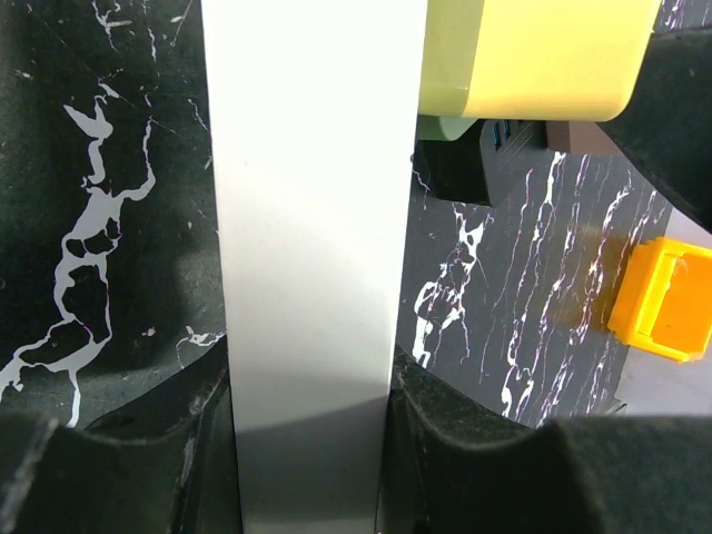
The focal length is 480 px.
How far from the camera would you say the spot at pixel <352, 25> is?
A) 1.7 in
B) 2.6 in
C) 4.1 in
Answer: B) 2.6 in
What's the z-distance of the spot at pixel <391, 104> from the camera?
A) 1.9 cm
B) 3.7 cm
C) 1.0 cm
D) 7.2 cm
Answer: D) 7.2 cm
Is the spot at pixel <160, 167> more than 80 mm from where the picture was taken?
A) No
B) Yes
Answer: B) Yes
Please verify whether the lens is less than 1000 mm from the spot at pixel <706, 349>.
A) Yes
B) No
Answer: A) Yes
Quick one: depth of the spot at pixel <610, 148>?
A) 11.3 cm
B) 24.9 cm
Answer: B) 24.9 cm
